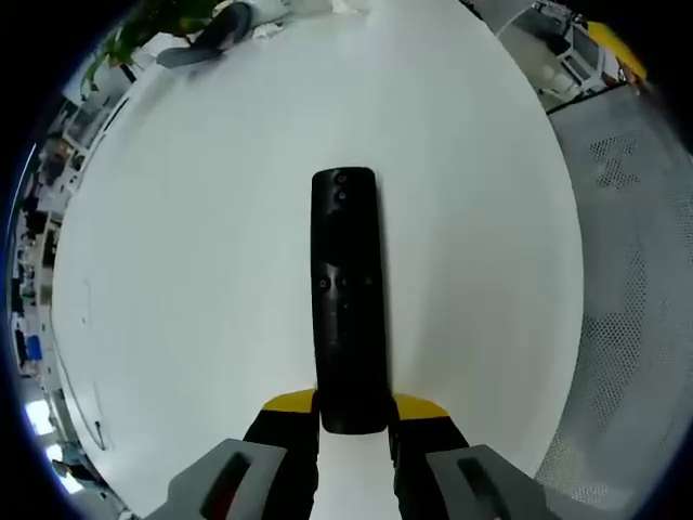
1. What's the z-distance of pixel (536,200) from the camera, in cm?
Roughly 12.7 cm
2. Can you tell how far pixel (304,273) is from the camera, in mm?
Roughly 130 mm
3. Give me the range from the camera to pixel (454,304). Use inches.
Roughly 4.9 in
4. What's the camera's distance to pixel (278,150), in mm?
Roughly 140 mm
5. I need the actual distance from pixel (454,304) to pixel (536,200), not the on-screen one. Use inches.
Roughly 4.3 in
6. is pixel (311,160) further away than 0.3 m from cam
Nope
